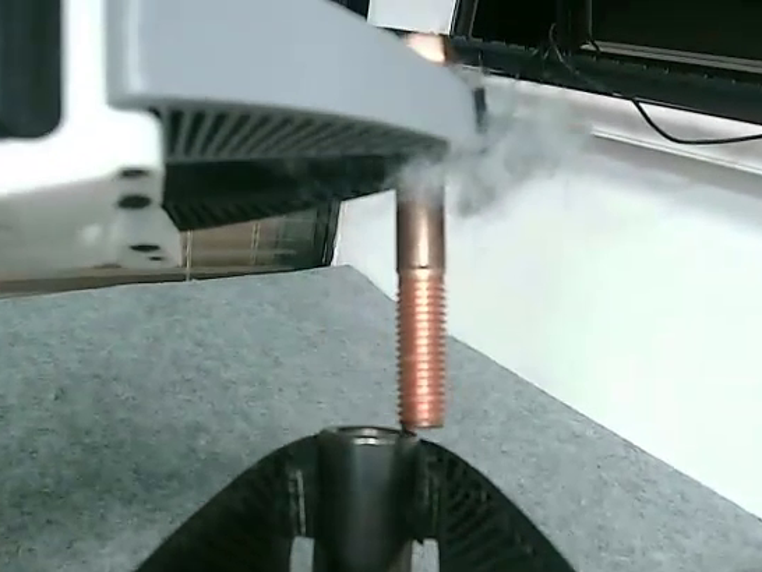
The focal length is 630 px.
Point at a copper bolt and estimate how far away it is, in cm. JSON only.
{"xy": [422, 335], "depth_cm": 12.7}
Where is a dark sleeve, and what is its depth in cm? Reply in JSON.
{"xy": [363, 536], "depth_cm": 11.3}
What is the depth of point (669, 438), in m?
0.523
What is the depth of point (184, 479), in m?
0.396
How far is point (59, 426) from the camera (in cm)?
42.3
